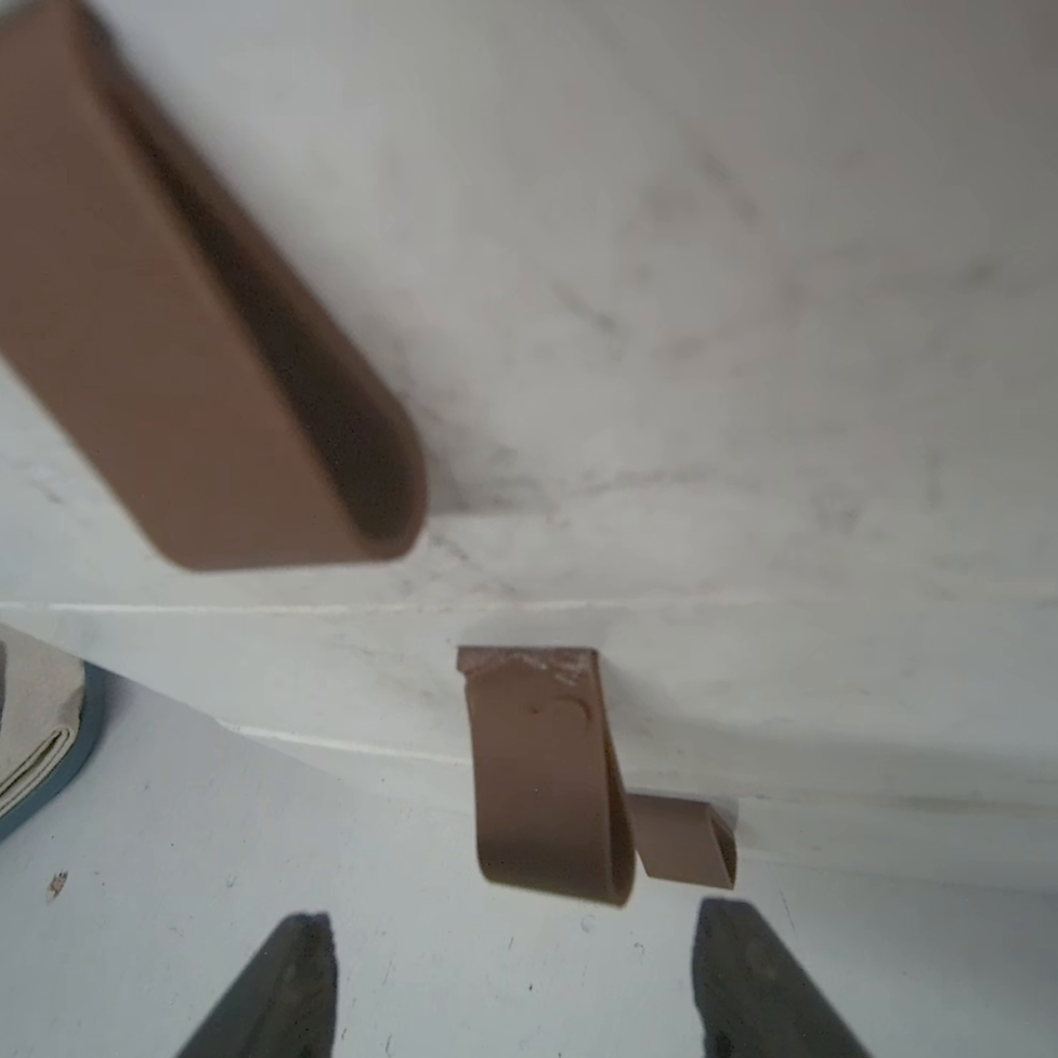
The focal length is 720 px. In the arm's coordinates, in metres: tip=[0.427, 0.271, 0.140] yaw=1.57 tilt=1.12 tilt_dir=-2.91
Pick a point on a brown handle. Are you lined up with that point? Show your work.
Brown handle: at (56, 201)
Going straight down, the gripper lands at: (672, 995)
Gap right in the image ~ 0.011 m, ignoring height (the point only appears left of the landing spot because of the viewpoint)
Gap up in the image ~ 0.027 m
Image right, in the arm's axes = (cos(yaw), sin(yaw)) = (cos(1.57), sin(1.57)) = (0.001, 1.000)
Image up, in the arm's axes = (-sin(yaw), cos(yaw)) = (-1.000, 0.001)
Move = gap right * image right + gap up * image up = 0.011 * (0.001, 1.000) + 0.027 * (-1.000, 0.001) = (-0.027, 0.011) m
Goal = tip + move = (0.427, 0.271) + (-0.027, 0.011) = (0.400, 0.282) m
Length of the move = sqrt((-0.027)**2 + 0.011**2) = 0.029 m
Lined up (within 0.02 m)? 0.029 >= 0.02, so no
